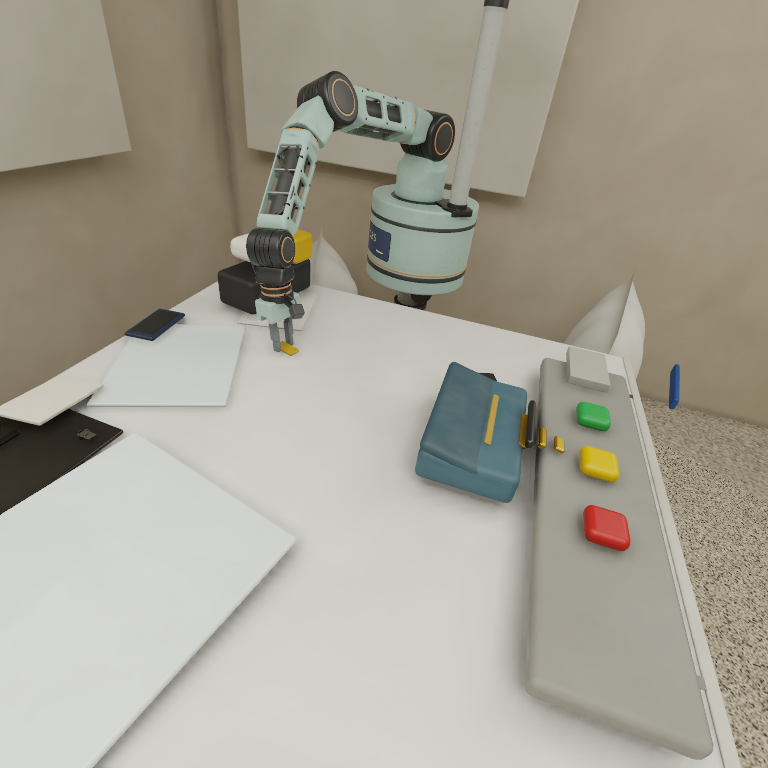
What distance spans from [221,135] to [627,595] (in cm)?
256.5

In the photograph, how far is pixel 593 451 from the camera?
0.720 meters

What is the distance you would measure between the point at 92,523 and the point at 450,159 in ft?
6.202

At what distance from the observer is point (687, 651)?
50.1 centimetres

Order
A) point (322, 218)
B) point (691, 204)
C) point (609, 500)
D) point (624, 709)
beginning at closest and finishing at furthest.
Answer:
point (624, 709)
point (609, 500)
point (691, 204)
point (322, 218)

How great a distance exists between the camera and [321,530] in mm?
640

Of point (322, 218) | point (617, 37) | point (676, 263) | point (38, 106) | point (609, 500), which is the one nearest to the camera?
point (609, 500)

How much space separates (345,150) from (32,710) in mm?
2126

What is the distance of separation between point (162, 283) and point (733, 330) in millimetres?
2721

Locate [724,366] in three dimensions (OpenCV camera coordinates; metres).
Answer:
(1.673, -0.086, 2.179)

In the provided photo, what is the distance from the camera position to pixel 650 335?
220.7cm

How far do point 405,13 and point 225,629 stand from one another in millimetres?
2089

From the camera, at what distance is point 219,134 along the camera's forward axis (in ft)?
7.383

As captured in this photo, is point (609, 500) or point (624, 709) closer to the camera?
point (624, 709)

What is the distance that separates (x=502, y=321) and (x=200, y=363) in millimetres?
1825

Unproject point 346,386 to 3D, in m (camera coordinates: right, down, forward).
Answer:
(-0.078, 0.005, 0.926)

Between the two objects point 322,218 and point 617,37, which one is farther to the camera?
point 322,218

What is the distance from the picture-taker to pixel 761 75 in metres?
1.601

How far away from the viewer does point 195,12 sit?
190.9cm

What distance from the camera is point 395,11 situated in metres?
1.702

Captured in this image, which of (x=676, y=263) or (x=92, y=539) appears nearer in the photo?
(x=92, y=539)

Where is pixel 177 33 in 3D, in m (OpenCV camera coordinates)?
(-0.861, -1.462, 1.849)

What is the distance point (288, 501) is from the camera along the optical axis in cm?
67.5
